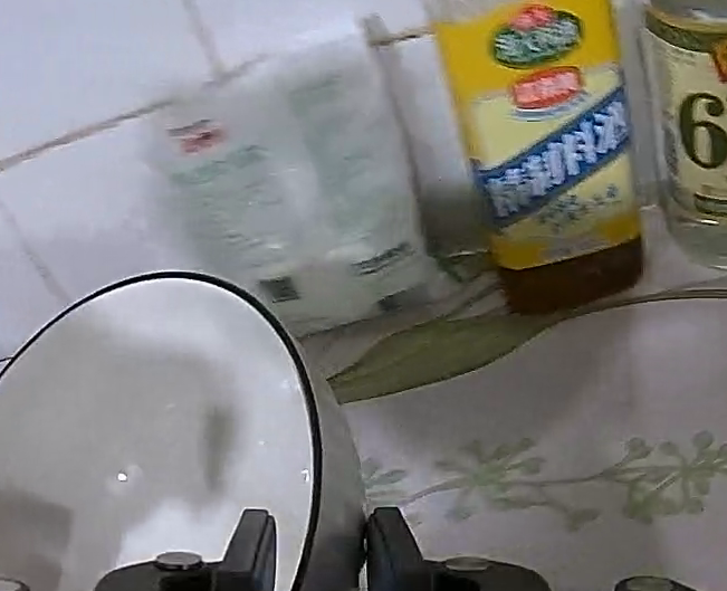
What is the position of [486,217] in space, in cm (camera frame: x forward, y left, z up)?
(37.4, -5.6, 3.5)

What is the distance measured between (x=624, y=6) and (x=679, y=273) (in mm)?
132

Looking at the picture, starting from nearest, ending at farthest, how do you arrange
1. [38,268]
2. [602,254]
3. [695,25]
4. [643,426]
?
1. [695,25]
2. [643,426]
3. [602,254]
4. [38,268]

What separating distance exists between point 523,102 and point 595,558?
0.182m

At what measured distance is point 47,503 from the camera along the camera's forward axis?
0.184m

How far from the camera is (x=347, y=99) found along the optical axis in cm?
36.9

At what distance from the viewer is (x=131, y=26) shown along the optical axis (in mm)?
368

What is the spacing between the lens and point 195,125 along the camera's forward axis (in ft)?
1.229

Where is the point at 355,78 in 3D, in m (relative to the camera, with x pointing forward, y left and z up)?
(0.365, 0.003, 0.097)

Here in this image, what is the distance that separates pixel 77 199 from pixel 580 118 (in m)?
0.265

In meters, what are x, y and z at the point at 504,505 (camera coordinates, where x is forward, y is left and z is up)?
(0.333, -0.059, -0.086)

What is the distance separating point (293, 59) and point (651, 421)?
222 mm

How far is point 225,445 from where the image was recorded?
0.596ft

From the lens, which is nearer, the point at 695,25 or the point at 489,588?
the point at 489,588

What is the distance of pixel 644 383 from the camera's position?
0.357m

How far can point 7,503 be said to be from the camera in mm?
180

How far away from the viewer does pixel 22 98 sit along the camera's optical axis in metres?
0.390

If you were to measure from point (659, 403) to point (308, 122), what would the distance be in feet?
0.656

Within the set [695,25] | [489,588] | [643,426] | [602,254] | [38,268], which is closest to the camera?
[489,588]

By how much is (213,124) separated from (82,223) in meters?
0.121

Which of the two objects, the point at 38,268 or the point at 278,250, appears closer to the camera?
the point at 278,250

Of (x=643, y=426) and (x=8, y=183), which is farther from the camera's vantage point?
(x=8, y=183)

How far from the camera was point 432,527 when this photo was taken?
0.335 meters
